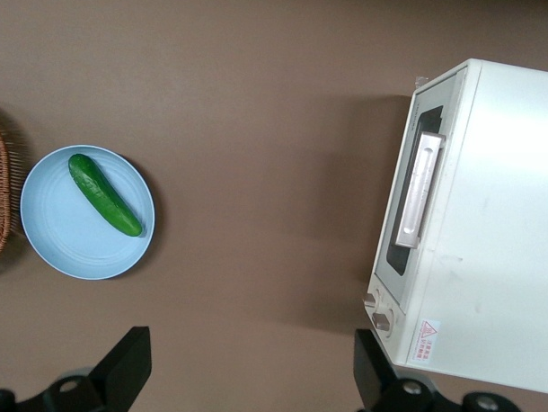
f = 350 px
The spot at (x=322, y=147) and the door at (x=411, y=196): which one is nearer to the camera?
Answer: the door at (x=411, y=196)
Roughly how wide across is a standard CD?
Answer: About 12 centimetres
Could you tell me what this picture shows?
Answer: A cucumber on a light blue plate sits on a brown surface, with a white oven-like appliance to the right, part of a woven item at the left edge and black gripper fingers at the bottom.
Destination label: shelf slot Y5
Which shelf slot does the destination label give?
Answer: Slot Y5
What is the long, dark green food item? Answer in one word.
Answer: Cucumber
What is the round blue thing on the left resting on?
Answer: A brown surface
